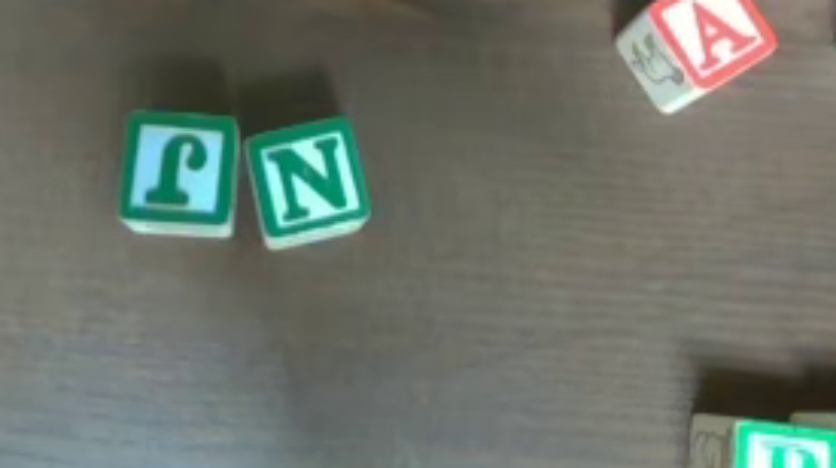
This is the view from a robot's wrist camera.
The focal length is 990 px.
Q: Which edge should a side-to-side scan start from, right or left, if the green-lettered cube at column 180, row 144 is meant to come after the red-lettered cube at column 694, row 41?
A: right
Q: If the green-lettered cube at column 180, row 144 were nudged slightly rightward in the image, would it get farther sideways from the red-lettered cube at column 694, row 41?
A: no
Q: If the image were displayed upside down on a monitor, which of the green-lettered cube at column 180, row 144 or the red-lettered cube at column 694, row 41 would a viewer see further down the screen?
A: the red-lettered cube
